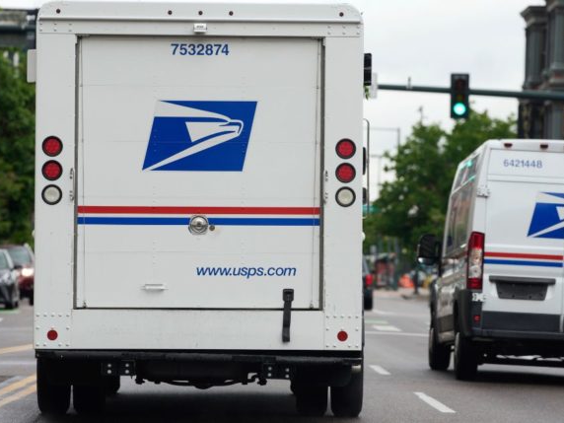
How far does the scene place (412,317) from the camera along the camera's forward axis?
43.6 metres

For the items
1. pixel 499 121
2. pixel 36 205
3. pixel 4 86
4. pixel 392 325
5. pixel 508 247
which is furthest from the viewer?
pixel 499 121

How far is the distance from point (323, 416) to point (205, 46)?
3.51 m

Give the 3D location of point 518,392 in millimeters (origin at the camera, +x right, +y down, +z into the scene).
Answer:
(2529, 1944, 16229)

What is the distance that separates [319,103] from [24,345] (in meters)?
13.7

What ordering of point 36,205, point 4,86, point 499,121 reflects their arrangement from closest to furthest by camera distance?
1. point 36,205
2. point 4,86
3. point 499,121

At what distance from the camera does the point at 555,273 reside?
16964 mm

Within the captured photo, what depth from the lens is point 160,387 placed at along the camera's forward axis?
16.2 m

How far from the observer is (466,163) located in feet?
61.4

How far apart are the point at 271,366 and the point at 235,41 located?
233cm

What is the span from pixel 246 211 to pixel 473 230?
6458 millimetres

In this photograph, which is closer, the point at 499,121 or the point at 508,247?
the point at 508,247

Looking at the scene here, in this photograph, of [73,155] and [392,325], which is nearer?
[73,155]

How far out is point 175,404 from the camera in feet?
45.4

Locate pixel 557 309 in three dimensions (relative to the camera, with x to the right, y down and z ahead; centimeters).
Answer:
(308, 109, 1693)

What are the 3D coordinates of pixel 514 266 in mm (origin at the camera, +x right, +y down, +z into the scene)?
(2594, 617, 16931)

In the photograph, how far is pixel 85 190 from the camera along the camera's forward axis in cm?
1087

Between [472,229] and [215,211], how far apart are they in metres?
6.58

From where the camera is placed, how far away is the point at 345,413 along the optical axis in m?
12.4

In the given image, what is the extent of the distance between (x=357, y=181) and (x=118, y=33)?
2.00m

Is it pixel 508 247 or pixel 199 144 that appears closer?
pixel 199 144

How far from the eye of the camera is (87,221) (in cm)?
1087

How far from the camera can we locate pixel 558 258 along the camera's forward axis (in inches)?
667
